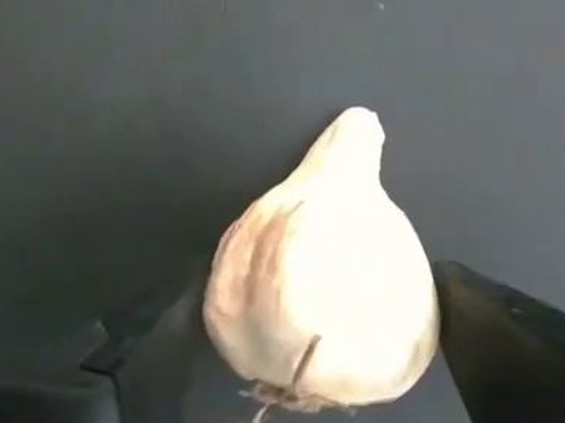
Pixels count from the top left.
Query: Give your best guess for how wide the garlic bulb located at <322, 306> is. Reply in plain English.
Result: The span of the garlic bulb located at <322, 306> from edge to edge is 1.8 inches.
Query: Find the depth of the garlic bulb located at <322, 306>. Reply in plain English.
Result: The estimated depth of the garlic bulb located at <322, 306> from the camera is 3.4 inches.
